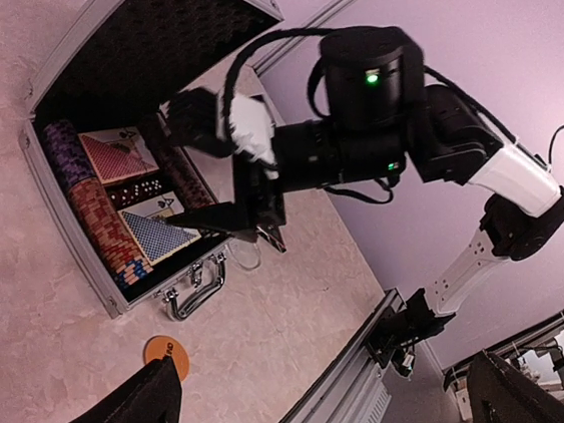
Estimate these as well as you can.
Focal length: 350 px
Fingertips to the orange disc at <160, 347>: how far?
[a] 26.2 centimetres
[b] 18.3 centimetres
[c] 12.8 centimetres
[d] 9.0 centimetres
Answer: [a]
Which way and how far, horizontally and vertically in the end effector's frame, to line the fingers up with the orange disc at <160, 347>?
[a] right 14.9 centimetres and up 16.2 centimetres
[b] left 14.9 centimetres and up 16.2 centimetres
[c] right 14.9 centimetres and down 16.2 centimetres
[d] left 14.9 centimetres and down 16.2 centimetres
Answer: [d]
